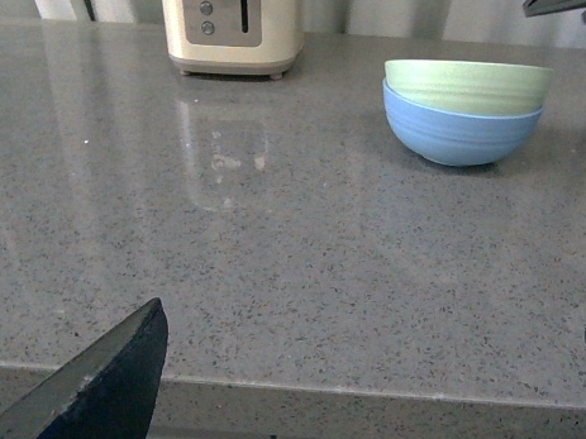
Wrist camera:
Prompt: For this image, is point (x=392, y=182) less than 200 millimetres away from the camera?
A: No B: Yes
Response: A

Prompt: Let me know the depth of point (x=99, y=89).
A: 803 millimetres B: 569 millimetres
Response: B

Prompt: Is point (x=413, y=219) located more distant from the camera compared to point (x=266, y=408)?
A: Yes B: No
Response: A

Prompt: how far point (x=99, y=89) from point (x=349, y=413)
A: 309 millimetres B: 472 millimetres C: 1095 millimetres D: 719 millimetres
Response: B

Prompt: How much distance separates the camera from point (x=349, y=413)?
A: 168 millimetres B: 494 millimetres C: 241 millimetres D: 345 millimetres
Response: C

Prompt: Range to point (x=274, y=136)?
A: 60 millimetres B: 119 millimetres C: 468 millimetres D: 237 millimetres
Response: C

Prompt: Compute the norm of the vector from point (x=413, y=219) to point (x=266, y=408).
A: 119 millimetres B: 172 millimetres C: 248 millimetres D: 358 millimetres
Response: B

